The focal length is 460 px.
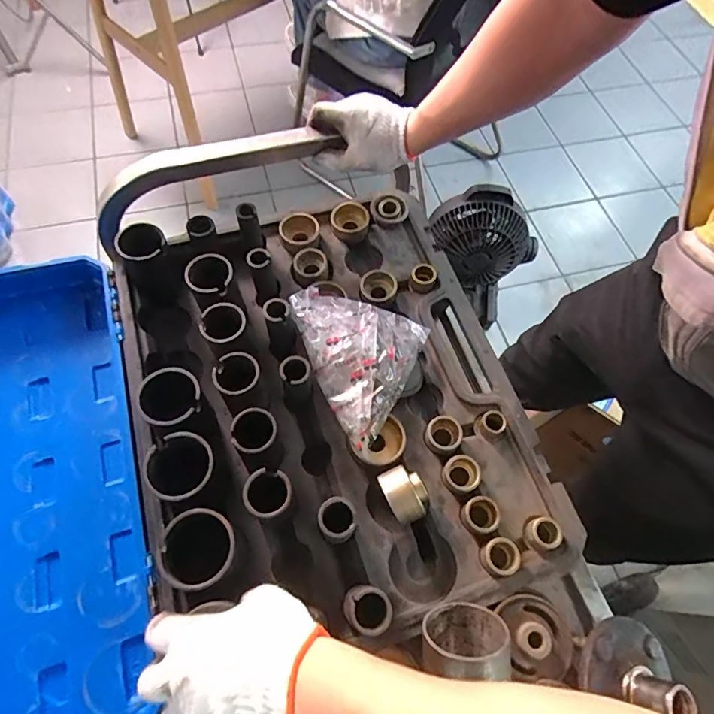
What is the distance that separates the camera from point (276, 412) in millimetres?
544

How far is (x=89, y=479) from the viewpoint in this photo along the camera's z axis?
0.521 meters

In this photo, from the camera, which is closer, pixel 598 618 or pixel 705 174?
pixel 705 174

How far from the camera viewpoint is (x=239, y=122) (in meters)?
2.223

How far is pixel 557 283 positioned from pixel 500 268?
1.494ft

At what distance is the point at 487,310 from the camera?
1.457 m

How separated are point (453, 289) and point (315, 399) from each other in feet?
0.748

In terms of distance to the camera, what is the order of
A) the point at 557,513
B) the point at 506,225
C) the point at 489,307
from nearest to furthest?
the point at 557,513
the point at 506,225
the point at 489,307

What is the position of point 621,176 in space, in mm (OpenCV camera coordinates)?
(1157, -789, 1998)

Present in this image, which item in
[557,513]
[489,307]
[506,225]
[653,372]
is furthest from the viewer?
[489,307]

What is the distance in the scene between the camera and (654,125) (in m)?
1.993

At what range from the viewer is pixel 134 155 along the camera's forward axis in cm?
193.0

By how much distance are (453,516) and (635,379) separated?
304 millimetres

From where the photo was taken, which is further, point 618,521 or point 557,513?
point 618,521

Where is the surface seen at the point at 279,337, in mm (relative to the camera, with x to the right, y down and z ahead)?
(-98, -25, 576)

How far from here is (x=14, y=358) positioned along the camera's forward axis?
58.3 centimetres

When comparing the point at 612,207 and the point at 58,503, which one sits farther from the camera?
the point at 612,207

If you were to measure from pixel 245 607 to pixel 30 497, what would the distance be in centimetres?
32.7

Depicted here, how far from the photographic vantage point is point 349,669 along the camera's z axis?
10.94 inches

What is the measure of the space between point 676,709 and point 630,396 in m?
0.323

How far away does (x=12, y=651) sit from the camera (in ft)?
1.458

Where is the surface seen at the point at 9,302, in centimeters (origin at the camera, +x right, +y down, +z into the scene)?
(-45.3, -7.1, 59.6)

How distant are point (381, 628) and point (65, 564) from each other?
0.341 meters
